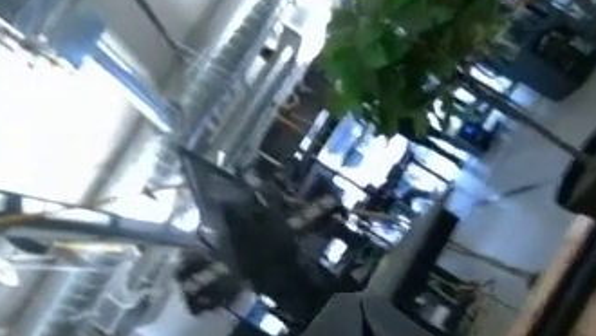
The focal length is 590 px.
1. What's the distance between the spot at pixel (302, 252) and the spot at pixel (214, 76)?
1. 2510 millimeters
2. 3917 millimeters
2. 3917 millimeters
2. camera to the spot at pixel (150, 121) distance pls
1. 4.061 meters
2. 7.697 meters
1. 4.061 meters
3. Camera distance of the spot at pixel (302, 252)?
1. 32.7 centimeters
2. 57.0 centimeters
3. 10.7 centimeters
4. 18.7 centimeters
2. 57.0 centimeters
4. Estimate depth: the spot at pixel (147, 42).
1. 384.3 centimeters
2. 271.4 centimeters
1. 384.3 centimeters
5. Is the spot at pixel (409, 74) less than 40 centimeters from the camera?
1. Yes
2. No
2. No
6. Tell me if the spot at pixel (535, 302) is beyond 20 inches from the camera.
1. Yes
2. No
1. Yes
